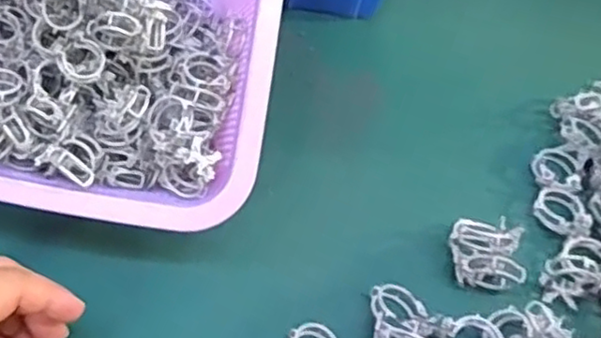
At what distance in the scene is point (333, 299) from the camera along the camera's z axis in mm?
378

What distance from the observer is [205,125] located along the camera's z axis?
1.124 feet

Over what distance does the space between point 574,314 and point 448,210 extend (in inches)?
3.12

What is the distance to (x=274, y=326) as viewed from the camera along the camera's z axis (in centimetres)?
36.2

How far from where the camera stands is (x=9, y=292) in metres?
0.264

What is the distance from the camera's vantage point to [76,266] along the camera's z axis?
1.189 feet

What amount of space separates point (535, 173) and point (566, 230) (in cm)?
3.9

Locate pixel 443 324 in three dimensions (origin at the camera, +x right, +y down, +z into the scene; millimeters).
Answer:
(67, 76, 365)

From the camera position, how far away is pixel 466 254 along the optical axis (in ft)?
1.262

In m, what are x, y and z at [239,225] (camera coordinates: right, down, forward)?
(-0.039, 0.032, 0.389)

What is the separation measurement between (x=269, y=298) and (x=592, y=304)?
0.173 meters

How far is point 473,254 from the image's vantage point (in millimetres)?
383

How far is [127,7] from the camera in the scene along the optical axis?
1.043ft

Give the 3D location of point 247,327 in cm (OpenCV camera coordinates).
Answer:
(-3.2, 8.3, 35.9)

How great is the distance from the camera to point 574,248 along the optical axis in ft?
1.366
